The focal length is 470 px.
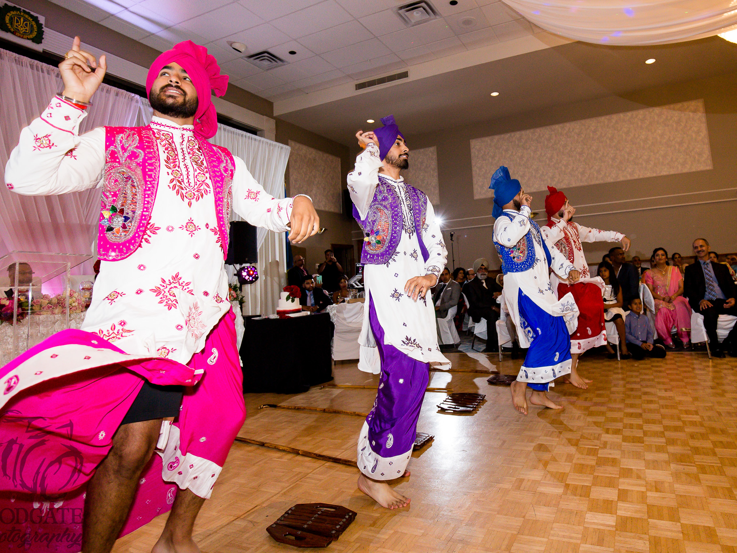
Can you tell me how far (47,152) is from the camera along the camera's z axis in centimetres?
112

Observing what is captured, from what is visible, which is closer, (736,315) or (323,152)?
(736,315)

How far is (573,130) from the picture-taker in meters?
9.27

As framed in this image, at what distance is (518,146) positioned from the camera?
9.71 meters

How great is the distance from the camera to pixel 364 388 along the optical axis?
15.0 ft

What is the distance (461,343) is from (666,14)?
5.77 m

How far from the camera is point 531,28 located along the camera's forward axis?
6615 mm

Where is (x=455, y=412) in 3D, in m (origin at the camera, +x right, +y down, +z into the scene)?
(0.64, 0.99, 3.42)

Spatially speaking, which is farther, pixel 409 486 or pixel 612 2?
pixel 612 2

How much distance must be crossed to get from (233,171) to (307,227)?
14.6 inches

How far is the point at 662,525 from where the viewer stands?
168 centimetres

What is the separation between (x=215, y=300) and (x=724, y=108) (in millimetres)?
10229

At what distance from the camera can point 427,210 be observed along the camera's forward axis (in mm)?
2341

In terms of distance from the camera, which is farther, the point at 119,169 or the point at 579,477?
the point at 579,477

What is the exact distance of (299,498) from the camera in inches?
83.5

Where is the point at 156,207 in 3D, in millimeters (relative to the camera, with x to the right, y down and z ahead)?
(-597, -194, 1320)

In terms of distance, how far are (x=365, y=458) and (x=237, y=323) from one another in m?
2.72

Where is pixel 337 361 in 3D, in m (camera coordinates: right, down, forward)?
(-0.44, 1.22, 6.67)

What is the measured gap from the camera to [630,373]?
4.68 meters

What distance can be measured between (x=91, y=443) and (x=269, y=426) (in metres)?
2.28

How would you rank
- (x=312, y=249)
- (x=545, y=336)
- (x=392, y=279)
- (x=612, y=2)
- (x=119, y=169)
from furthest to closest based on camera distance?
1. (x=312, y=249)
2. (x=545, y=336)
3. (x=612, y=2)
4. (x=392, y=279)
5. (x=119, y=169)

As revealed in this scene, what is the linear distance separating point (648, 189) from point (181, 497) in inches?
380

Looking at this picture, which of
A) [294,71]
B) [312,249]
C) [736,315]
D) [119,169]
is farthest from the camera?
[312,249]
